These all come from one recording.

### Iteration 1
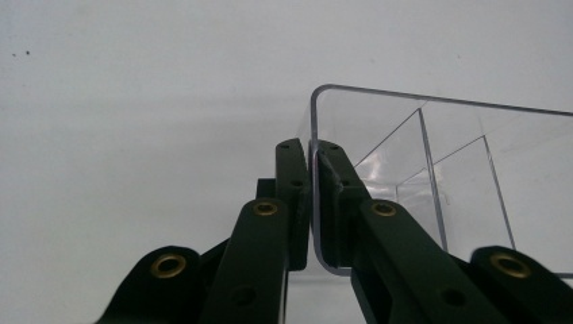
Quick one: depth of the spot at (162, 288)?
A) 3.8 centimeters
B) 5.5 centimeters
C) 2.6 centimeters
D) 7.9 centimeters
B)

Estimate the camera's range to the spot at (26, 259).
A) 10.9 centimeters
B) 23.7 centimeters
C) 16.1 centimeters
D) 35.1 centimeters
C)


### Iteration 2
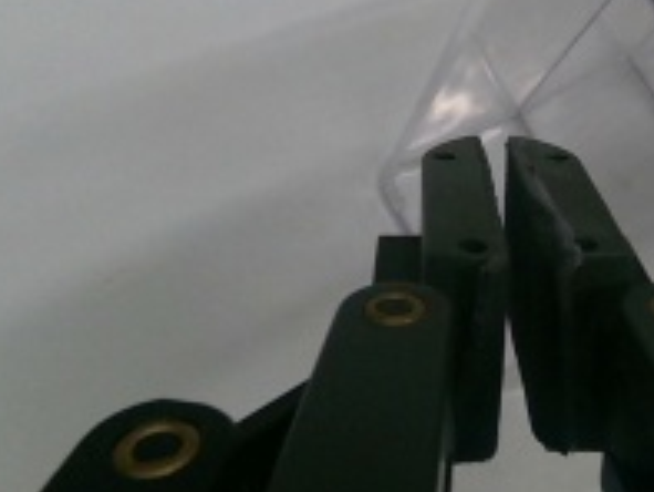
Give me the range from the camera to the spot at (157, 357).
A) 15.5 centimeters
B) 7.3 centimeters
A)

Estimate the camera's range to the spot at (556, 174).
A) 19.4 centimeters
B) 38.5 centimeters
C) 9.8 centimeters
C)

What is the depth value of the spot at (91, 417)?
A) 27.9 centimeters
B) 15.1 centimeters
B)

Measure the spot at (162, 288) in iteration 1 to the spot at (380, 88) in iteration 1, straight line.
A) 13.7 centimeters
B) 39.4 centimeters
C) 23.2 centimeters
C)

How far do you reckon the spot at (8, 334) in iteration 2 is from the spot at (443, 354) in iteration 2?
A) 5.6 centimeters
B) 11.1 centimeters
B)


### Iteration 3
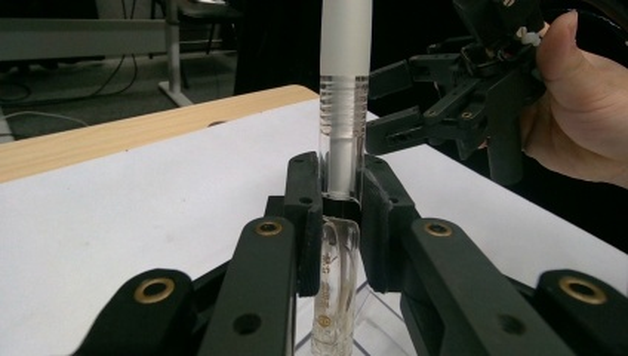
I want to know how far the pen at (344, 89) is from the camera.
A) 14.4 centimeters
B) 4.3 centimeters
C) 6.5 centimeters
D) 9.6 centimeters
D)

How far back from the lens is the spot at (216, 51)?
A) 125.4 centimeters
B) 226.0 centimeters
B)

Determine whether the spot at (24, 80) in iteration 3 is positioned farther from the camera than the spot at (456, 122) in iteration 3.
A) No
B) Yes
B)

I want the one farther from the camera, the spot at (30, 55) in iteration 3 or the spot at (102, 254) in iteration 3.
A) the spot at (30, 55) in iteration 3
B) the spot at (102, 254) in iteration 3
A)

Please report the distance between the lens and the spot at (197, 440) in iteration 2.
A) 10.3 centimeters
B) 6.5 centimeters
B)

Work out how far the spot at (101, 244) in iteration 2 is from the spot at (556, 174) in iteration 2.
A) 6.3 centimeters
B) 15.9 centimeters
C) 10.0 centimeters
C)

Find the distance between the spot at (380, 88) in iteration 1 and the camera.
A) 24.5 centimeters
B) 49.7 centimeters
A)

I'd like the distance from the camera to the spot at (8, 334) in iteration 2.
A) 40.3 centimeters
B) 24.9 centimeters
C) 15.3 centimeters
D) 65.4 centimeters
C)

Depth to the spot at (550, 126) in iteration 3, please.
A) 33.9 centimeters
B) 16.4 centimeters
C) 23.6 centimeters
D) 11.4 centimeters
C)

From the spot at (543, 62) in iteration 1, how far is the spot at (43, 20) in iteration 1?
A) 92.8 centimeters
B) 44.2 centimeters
B)

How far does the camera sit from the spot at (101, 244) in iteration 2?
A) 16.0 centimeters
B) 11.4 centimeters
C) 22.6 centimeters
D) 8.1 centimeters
A)

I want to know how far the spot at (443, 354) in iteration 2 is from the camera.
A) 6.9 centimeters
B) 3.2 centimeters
A)

